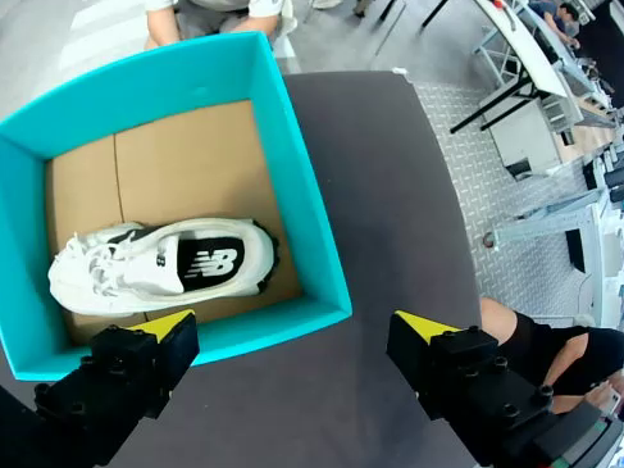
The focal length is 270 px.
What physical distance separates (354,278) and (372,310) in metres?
0.056

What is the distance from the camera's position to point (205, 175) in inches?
12.85

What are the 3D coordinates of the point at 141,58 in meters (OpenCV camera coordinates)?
(-0.173, -0.179, 0.192)

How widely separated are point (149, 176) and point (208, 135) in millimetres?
99

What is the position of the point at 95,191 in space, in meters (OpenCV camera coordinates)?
(-0.297, -0.054, 0.280)

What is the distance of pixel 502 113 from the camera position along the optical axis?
1.387m

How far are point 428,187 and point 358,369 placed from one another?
0.313 m

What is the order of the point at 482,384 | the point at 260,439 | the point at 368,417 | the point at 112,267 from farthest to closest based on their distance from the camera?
the point at 368,417 > the point at 260,439 > the point at 112,267 > the point at 482,384

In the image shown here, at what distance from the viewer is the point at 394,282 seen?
387mm

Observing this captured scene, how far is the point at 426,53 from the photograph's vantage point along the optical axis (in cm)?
158.7

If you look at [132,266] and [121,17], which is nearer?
[132,266]

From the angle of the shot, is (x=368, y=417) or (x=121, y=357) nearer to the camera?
(x=121, y=357)

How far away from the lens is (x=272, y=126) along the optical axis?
0.275 meters

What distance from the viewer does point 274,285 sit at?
337mm

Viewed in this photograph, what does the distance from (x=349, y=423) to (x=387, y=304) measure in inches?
7.95

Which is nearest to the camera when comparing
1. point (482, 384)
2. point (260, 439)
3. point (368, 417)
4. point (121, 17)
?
point (482, 384)

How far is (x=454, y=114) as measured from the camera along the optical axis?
1549 mm

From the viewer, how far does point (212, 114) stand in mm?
334

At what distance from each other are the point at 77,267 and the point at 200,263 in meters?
0.141

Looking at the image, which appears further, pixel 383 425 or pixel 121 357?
pixel 383 425

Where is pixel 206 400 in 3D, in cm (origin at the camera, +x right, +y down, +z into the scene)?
(-13.8, 23.1, 29.8)

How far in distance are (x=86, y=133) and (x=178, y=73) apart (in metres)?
0.167

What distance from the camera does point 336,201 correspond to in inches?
14.92
